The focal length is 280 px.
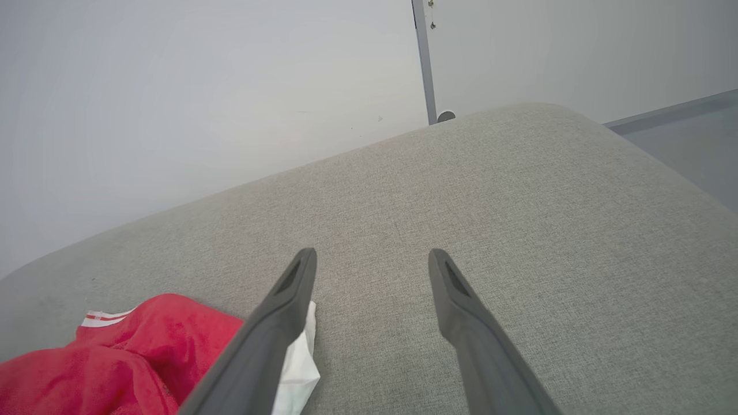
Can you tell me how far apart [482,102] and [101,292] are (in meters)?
0.79

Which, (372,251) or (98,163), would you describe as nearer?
(372,251)

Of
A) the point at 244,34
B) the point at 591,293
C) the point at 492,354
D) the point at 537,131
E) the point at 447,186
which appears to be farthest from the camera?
the point at 244,34

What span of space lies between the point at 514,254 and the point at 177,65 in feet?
1.99

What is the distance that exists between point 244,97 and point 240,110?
2.9 centimetres

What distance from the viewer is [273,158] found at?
63.7cm

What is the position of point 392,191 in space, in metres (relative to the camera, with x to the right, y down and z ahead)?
(0.027, -0.018, 0.333)

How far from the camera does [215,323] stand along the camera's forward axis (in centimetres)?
23.2

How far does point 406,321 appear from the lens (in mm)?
219

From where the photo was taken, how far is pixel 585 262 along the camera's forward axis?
221mm

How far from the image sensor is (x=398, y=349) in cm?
20.7

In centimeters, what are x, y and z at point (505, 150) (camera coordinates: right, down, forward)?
(16.6, -6.9, 34.8)

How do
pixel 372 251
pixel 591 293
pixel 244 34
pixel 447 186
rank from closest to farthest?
pixel 591 293
pixel 372 251
pixel 447 186
pixel 244 34

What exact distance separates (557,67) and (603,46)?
109 millimetres

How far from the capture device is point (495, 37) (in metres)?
0.61

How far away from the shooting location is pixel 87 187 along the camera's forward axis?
0.61 meters

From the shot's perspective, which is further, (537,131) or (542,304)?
(537,131)

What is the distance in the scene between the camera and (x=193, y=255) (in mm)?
340

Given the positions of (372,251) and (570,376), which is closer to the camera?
(570,376)

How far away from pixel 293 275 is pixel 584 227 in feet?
0.84

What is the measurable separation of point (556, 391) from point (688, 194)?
0.23 m

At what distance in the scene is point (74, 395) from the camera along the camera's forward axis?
0.20 m

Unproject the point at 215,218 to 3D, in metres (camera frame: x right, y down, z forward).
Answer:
(-0.209, 0.015, 0.391)
